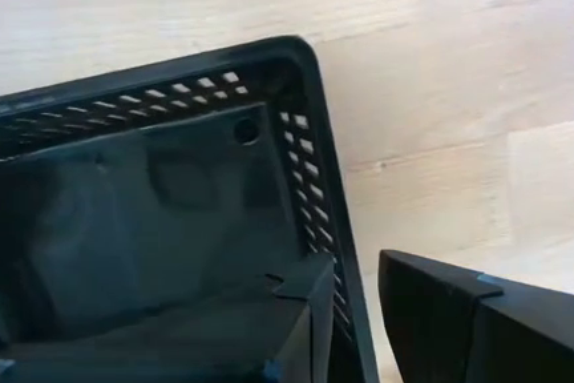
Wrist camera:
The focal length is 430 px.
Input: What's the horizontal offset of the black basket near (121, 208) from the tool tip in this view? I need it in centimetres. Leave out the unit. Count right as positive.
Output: -8.3
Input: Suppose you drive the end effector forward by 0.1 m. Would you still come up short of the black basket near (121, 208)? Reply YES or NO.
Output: NO
